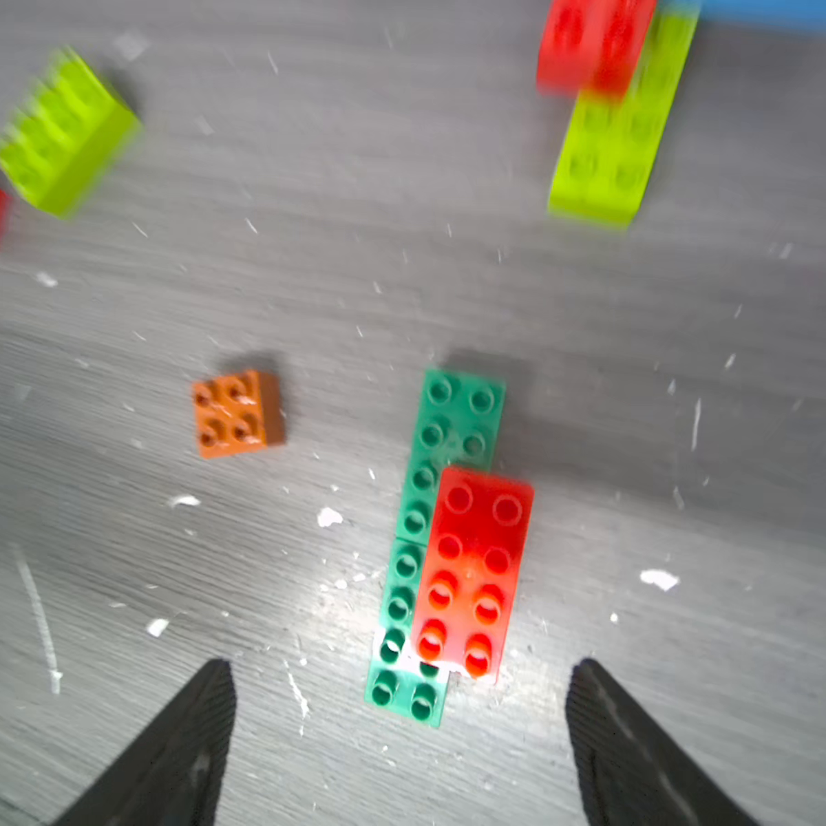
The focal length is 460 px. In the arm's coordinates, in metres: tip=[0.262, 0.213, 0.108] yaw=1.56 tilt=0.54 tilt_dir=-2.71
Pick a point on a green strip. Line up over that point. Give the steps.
Green strip: pixel (451, 421)
Spot straight below the gripper: (459, 579)
Offset right in the image ≈ -0.006 m
Offset up in the image ≈ 0.051 m
Image right, in the arm's axes = (cos(yaw), sin(yaw)) = (cos(1.56), sin(1.56)) = (0.011, 1.000)
Image up, in the arm's axes = (-sin(yaw), cos(yaw)) = (-1.000, 0.011)
Move = offset right · image right + offset up · image up = -0.006 · (0.011, 1.000) + 0.051 · (-1.000, 0.011) = (-0.051, -0.005) m
Goal = tip + move = (0.262, 0.213) + (-0.051, -0.005) = (0.211, 0.208) m
Length of the move = √((-0.051)² + (-0.005)²) = 0.051 m
Already lined up (within 0.02 m)? 0.051 ≥ 0.02, so no
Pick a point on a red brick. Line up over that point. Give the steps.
Red brick: pixel (476, 565)
Spot straight below the gripper: (459, 579)
Offset right in the image ≈ 0.006 m
Offset up in the image ≈ 0.005 m
Image right, in the arm's axes = (cos(yaw), sin(yaw)) = (cos(1.56), sin(1.56)) = (0.011, 1.000)
Image up, in the arm's axes = (-sin(yaw), cos(yaw)) = (-1.000, 0.011)
Move = offset right · image right + offset up · image up = 0.006 · (0.011, 1.000) + 0.005 · (-1.000, 0.011) = (-0.005, 0.006) m
Goal = tip + move = (0.262, 0.213) + (-0.005, 0.006) = (0.257, 0.219) m
Length of the move = √((-0.005)² + 0.006²) = 0.008 m
Already lined up (within 0.02 m)? 0.008 < 0.02, so yes
